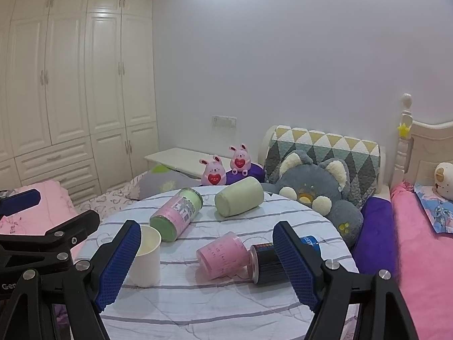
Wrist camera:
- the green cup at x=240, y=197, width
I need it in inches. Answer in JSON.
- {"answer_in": 2.9}
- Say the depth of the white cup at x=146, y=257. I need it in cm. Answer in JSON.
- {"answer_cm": 25.6}
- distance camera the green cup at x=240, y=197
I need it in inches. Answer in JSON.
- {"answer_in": 18.5}
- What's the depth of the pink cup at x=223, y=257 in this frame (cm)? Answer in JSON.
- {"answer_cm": 29.3}
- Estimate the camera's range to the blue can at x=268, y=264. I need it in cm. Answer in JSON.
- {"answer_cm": 26.7}
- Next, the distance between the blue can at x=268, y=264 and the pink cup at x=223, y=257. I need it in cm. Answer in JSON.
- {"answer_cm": 6.9}
